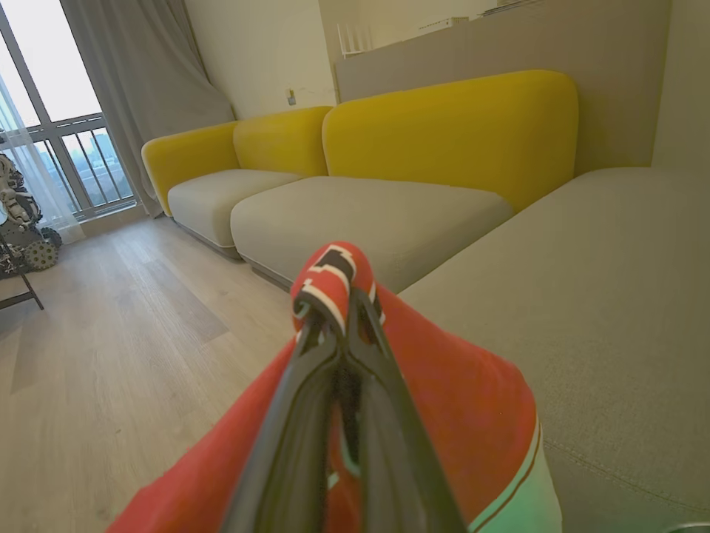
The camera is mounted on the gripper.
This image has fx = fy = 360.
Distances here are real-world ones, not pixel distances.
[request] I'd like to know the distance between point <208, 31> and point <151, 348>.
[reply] Roughly 2.91m in a straight line.
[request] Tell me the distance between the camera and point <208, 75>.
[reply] 3.32m from the camera.
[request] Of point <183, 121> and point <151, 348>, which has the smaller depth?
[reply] Point <151, 348>, it seems.
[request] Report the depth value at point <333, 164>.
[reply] The camera is 1.87m from point <333, 164>.
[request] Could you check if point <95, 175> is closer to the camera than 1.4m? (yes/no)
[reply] No
